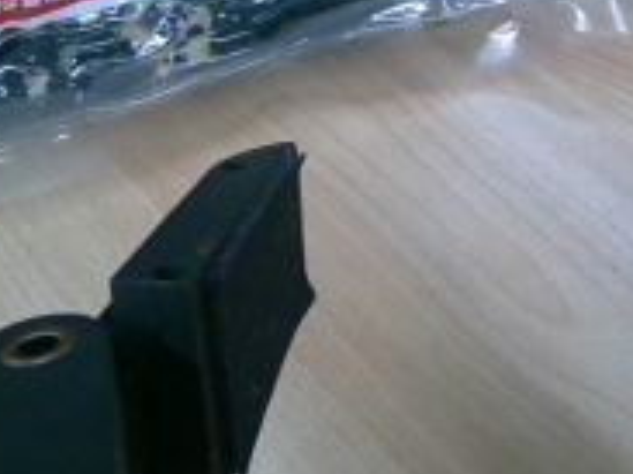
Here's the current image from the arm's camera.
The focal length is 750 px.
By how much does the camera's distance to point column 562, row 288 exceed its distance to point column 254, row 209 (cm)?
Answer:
6.4 centimetres
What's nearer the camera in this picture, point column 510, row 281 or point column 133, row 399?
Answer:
point column 133, row 399
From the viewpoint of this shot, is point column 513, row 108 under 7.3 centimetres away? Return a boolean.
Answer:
false
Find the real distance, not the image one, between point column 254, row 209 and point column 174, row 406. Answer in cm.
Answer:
2.2 centimetres
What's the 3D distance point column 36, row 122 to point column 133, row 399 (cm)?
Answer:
15.3 centimetres
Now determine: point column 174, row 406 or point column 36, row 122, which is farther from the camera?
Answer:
point column 36, row 122
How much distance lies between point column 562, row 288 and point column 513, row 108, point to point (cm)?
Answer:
4.8 centimetres
